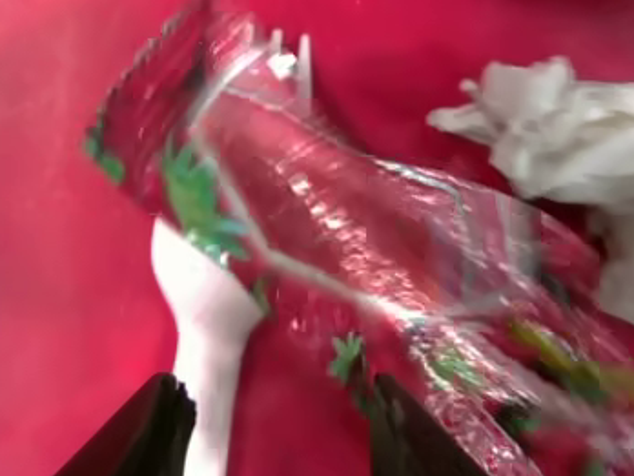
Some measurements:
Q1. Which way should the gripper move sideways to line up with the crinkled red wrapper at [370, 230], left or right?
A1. right

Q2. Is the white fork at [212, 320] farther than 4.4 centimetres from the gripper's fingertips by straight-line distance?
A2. no

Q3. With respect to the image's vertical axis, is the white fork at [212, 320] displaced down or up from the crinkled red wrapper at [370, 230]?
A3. down

